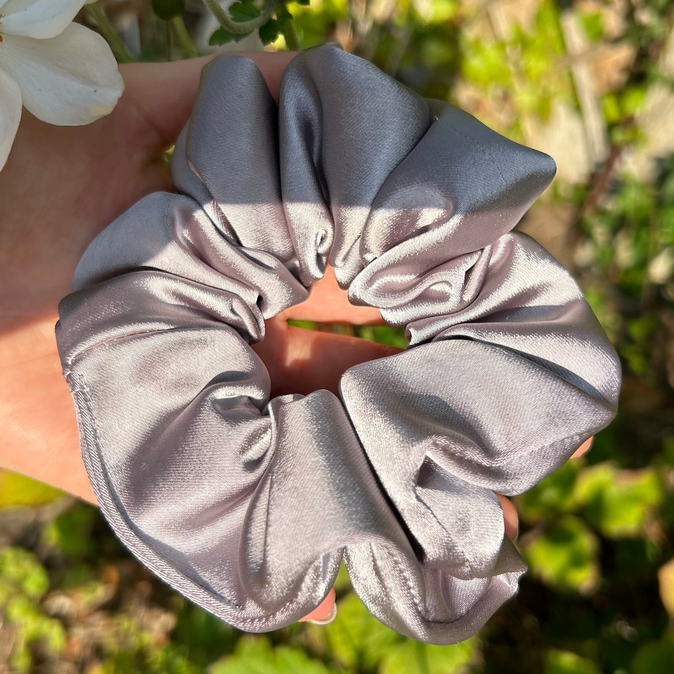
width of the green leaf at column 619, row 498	1.1 in.
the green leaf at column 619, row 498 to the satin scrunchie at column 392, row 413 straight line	4.3 in.
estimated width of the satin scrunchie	4.8 in.
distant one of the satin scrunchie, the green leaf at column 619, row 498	The green leaf.
